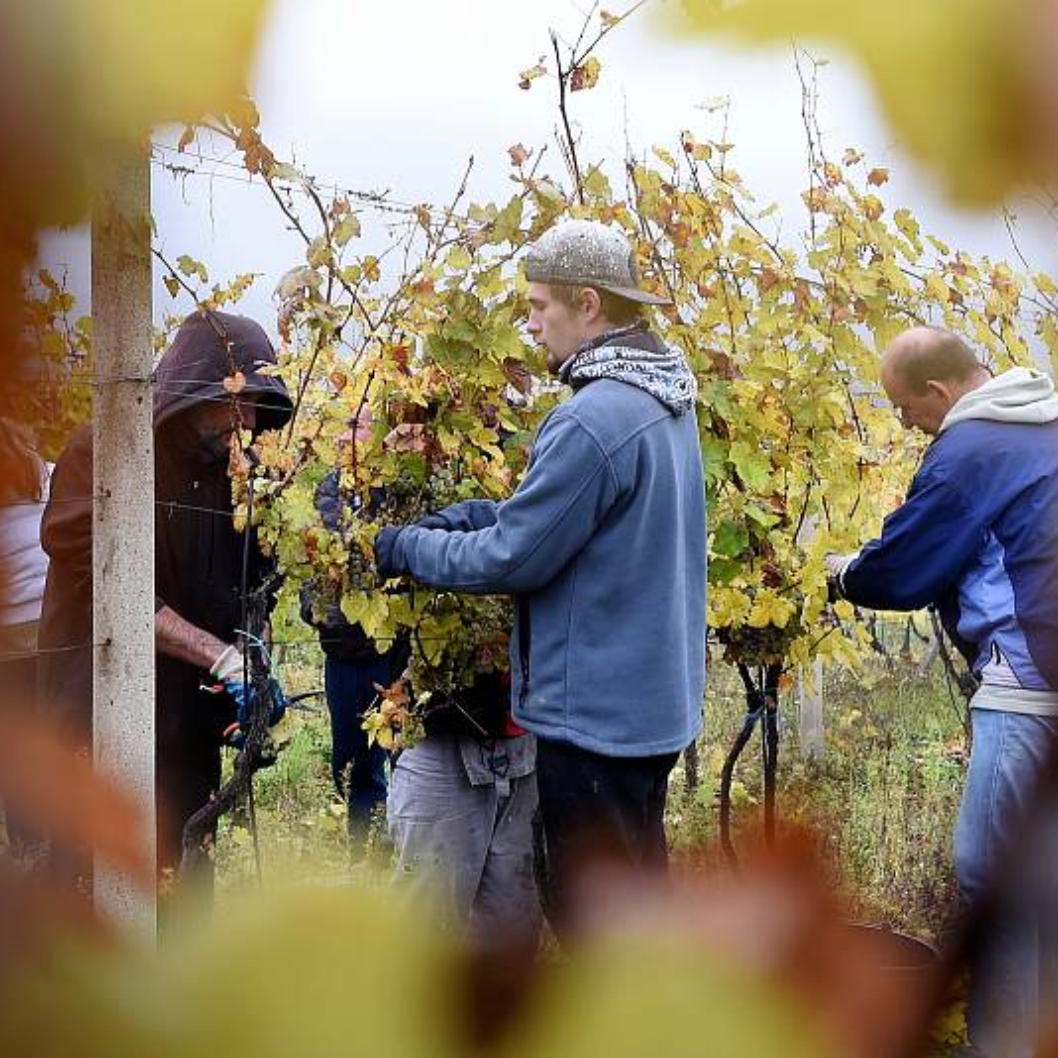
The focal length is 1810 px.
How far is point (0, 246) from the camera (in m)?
1.111
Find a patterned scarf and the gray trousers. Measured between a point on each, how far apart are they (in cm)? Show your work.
Patterned scarf: at (634, 365), depth ≈ 300.0 cm
Gray trousers: at (470, 831), depth ≈ 354.9 cm
Gap in the image plane ≈ 90.7 cm
Depth gap = 354.9 − 300.0 = 54.9 cm
Straight-line distance = √(gap in the image plane² + depth gap²) = √(90.7² + 54.9²) = 106.0 cm
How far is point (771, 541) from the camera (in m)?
3.749
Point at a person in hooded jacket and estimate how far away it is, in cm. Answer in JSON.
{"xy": [595, 559], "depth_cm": 295.5}
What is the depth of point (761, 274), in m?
3.805
